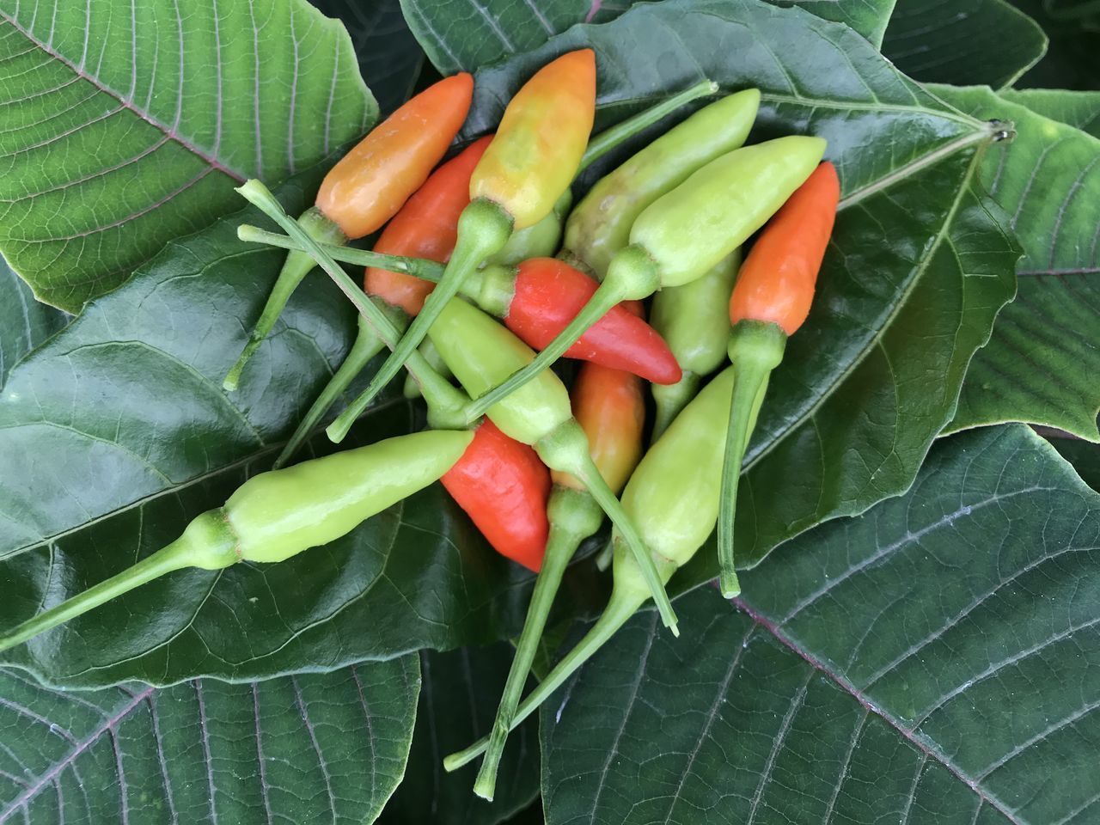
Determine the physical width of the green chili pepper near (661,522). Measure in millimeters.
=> Roughly 11 mm
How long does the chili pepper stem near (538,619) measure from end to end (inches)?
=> Roughly 1.7 in
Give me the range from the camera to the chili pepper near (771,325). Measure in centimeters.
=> Roughly 18.1 cm
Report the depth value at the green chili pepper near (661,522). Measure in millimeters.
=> Roughly 179 mm
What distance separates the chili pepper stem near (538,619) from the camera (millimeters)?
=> Roughly 178 mm
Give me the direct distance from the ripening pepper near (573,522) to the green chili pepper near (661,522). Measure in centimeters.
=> Roughly 1.2 cm
